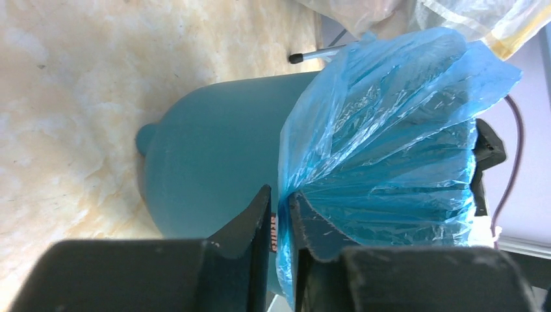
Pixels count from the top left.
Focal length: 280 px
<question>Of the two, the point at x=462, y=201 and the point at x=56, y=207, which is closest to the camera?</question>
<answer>the point at x=462, y=201</answer>
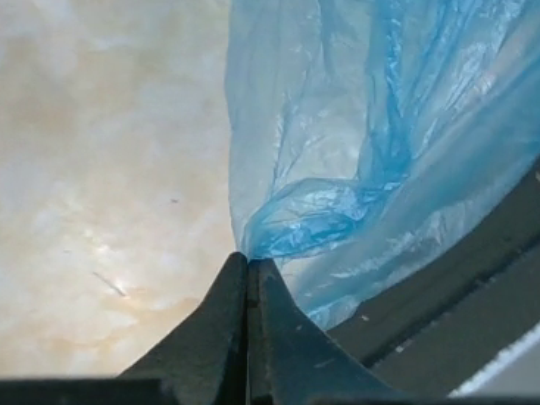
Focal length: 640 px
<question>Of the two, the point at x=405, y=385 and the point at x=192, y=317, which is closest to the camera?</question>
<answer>the point at x=192, y=317</answer>
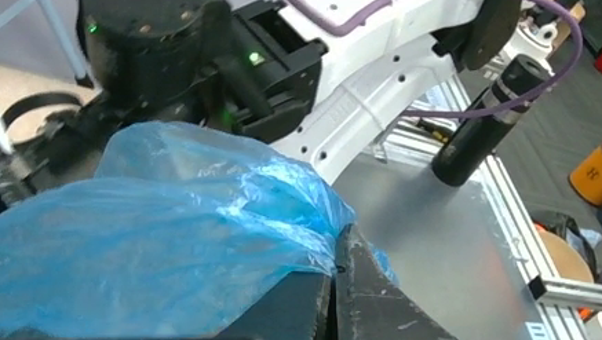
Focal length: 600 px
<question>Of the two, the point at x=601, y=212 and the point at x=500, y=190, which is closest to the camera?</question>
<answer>the point at x=500, y=190</answer>
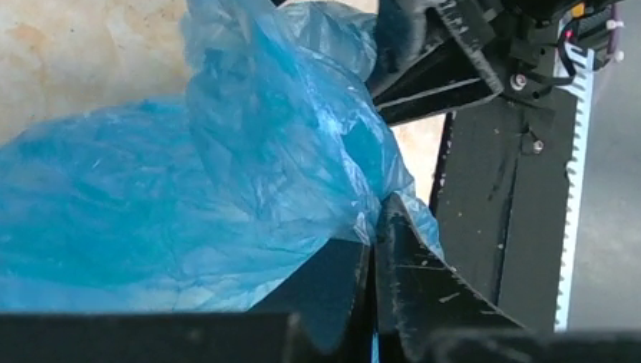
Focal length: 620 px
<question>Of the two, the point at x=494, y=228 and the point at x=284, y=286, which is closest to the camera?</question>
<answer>the point at x=284, y=286</answer>
